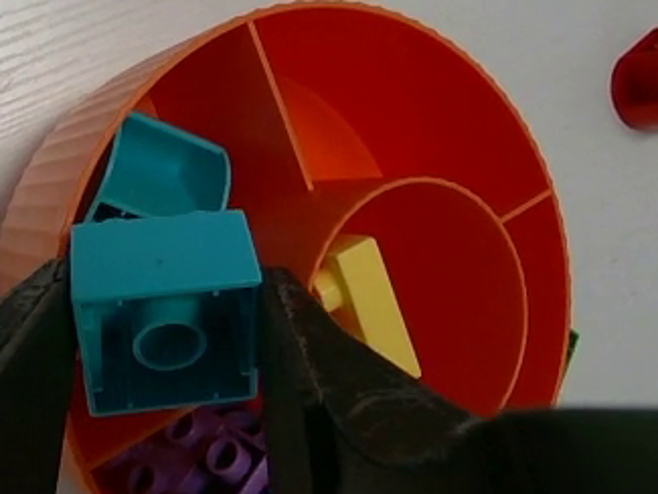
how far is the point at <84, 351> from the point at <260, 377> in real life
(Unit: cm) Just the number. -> 3.2
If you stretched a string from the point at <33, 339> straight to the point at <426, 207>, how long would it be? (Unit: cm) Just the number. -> 10.7
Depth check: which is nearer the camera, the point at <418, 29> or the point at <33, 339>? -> point at <33, 339>
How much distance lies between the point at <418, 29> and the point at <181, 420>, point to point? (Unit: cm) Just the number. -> 11.4
